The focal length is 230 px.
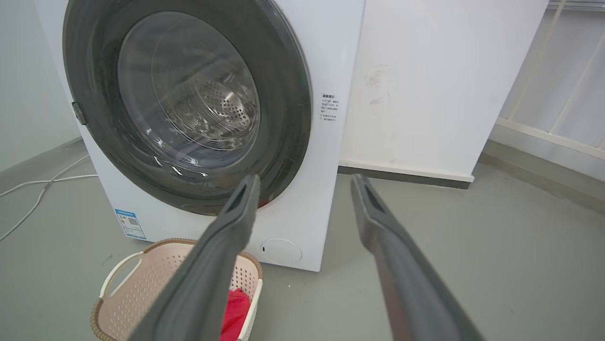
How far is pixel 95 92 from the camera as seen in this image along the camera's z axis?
449mm

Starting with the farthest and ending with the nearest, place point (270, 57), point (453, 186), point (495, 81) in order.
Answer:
point (453, 186), point (495, 81), point (270, 57)

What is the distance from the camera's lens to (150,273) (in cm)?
55.2

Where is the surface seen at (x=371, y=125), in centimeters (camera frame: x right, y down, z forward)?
(31.5, -19.2, 103.4)

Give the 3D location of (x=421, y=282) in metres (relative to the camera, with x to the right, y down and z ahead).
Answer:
(0.033, 0.031, 0.063)

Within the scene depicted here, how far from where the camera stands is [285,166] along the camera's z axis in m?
0.436

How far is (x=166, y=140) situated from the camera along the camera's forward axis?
54.8 cm

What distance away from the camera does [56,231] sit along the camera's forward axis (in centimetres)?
75.7

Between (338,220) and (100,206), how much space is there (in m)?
0.913

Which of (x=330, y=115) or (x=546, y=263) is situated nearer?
(x=330, y=115)

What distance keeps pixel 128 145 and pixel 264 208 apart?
33.1cm

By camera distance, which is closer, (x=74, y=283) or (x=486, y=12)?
(x=74, y=283)

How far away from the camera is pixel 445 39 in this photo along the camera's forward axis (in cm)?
83.7

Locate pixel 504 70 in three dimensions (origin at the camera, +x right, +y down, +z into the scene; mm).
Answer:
(782, -374, 858)

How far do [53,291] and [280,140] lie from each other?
2.466 feet

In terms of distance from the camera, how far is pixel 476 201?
1.033 m

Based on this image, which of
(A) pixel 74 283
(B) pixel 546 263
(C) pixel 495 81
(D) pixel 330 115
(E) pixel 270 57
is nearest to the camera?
(E) pixel 270 57

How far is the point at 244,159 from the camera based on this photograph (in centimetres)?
48.7

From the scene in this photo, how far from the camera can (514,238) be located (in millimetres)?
850

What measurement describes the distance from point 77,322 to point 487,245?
1255 millimetres

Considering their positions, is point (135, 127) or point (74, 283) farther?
point (74, 283)

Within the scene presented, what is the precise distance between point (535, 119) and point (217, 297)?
1.750 meters

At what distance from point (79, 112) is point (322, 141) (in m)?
0.495
